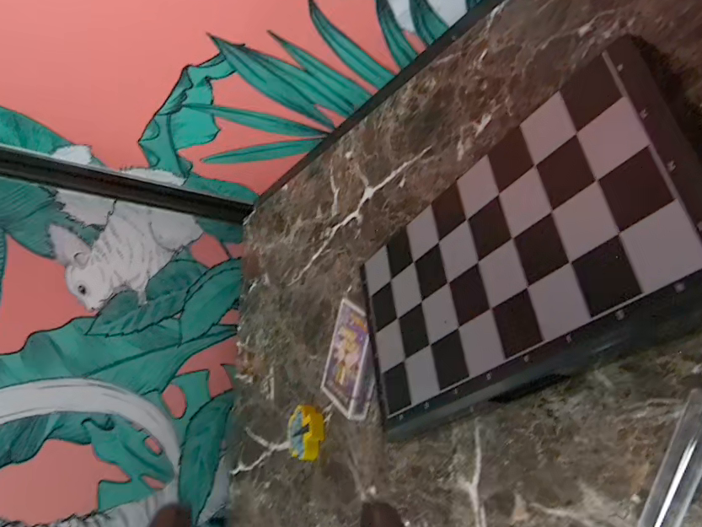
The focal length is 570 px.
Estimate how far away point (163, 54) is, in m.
0.616
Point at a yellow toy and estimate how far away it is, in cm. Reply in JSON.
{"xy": [305, 428], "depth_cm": 58.5}
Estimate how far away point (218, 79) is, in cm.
65.0
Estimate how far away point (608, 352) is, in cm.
30.5
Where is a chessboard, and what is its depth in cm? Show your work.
Position in the image: (580, 253)
Edges: (487, 152), (584, 367)
Size in pixels = sqrt((584 - 487)^2 + (367 - 152)^2) = 236 px
Physical size ≈ 14.1 cm
Distance = focal length * physical size / size in pixels = 570 * 14.1 / 236 = 34.1 cm
